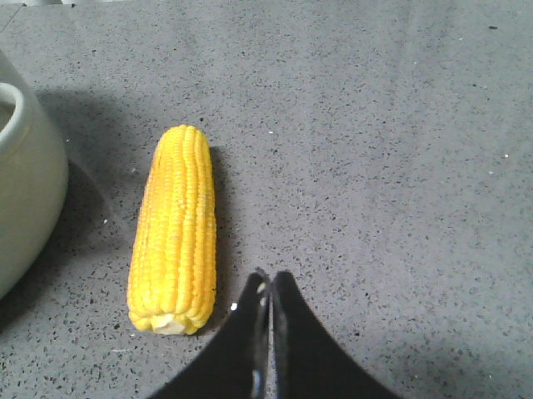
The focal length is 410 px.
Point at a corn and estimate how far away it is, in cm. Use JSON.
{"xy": [176, 229], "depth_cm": 24.8}
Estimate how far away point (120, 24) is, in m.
0.497
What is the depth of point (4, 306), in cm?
27.5
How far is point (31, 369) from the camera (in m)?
0.249
